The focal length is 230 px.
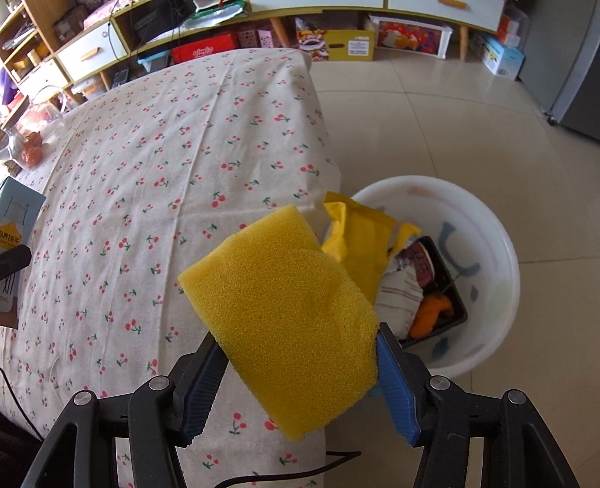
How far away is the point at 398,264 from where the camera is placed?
250mm

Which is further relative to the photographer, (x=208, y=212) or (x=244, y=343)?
(x=208, y=212)

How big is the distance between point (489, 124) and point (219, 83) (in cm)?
83.9

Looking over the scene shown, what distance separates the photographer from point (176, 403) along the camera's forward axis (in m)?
0.066

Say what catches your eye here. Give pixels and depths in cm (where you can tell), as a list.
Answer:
- yellow wrapper [356, 237]: 19.9 cm
- yellow sponge [289, 304]: 10.1 cm
- carton [15, 240]

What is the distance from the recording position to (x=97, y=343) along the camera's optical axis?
0.190 metres

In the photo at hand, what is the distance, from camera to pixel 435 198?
24.7 cm

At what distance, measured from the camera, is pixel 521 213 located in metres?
0.536

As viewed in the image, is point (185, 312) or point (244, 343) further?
point (185, 312)

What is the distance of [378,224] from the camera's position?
8.60 inches

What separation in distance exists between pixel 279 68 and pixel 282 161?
185 millimetres

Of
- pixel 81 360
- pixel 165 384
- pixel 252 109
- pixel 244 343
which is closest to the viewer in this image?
pixel 165 384

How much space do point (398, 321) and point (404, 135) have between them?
1.972 feet

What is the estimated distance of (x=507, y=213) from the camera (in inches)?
21.29

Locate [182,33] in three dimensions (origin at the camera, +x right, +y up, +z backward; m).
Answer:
(-0.431, 0.798, -0.684)

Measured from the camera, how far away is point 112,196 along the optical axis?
256mm

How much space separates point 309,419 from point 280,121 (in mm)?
281

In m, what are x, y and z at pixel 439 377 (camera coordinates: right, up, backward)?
(0.045, -0.041, -0.072)
